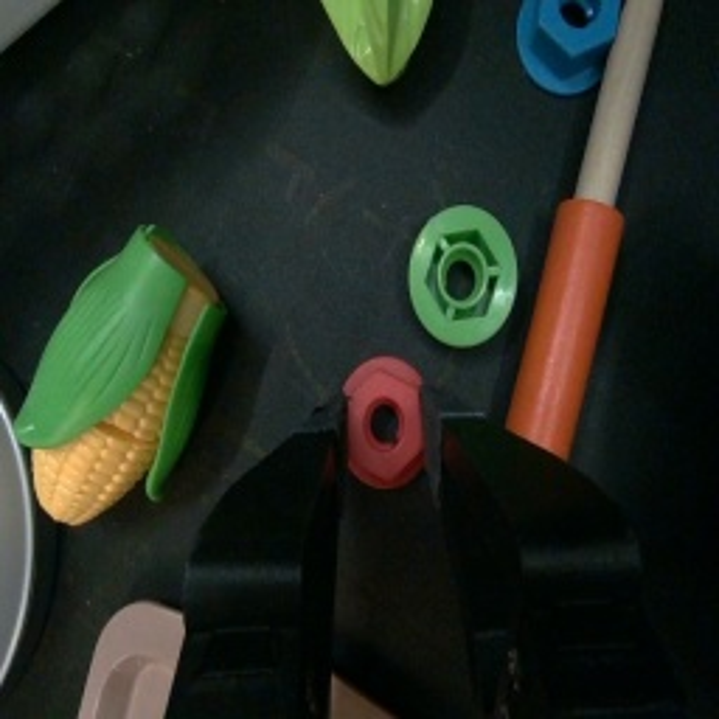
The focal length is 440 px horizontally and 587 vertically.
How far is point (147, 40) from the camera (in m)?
0.167
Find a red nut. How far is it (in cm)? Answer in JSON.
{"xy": [386, 433], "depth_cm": 14.7}
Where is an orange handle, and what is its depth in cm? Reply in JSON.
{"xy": [546, 408], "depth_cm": 13.0}
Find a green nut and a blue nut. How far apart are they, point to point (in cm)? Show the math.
Green nut: at (462, 265), depth ≈ 14.3 cm
Blue nut: at (563, 46), depth ≈ 13.6 cm
Gap in the image plane ≈ 5.9 cm
Depth gap = 14.3 - 13.6 = 0.7 cm
Straight-line distance = sqrt(gap in the image plane^2 + depth gap^2) = sqrt(5.9^2 + 0.7^2) = 5.9 cm
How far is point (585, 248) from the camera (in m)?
0.128
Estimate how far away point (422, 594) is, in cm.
14.4
